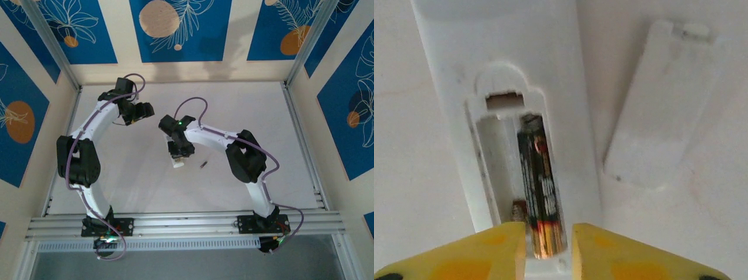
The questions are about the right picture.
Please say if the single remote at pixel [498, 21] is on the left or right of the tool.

Left.

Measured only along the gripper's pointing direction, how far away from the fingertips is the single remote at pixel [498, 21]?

~0.029 metres.

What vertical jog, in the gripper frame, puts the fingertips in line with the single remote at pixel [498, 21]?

0.053 metres up.

